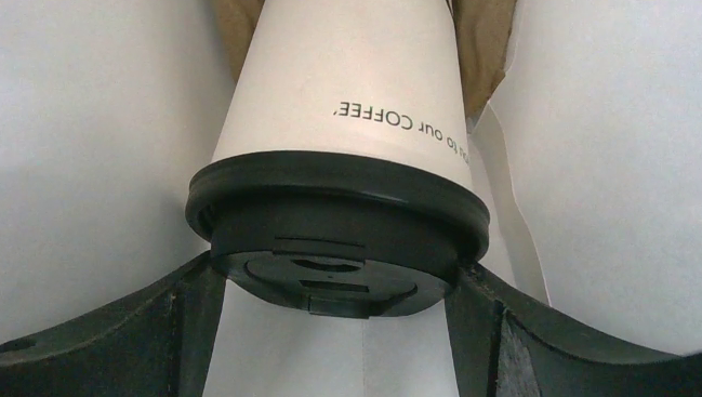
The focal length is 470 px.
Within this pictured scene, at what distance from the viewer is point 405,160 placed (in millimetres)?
115

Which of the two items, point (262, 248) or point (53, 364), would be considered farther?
point (262, 248)

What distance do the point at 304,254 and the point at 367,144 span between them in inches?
1.18

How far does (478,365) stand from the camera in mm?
107

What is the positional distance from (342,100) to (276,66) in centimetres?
2.6

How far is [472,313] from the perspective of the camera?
0.112m

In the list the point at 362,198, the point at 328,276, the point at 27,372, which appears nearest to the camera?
the point at 27,372

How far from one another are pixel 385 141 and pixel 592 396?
72 mm

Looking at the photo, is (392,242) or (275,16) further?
(275,16)

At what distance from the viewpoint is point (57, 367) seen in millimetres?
64

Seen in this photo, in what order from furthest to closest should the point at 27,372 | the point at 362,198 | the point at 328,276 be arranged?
the point at 328,276 > the point at 362,198 > the point at 27,372

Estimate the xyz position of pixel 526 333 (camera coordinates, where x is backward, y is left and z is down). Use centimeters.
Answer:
(-8.1, -3.1, 2.4)

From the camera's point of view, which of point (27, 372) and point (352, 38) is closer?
point (27, 372)

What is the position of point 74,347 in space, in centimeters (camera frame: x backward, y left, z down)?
(-7.2, 4.3, 2.3)

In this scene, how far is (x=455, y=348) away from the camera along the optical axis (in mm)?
129

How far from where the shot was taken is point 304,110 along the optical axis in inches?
4.64

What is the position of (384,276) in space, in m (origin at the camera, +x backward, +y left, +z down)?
(-0.123, -0.009, 0.021)

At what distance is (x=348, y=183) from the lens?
0.106 metres

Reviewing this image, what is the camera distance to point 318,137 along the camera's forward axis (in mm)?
113

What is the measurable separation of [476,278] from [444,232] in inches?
0.55

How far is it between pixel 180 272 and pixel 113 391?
0.046m

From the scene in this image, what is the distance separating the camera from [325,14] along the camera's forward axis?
0.134 m
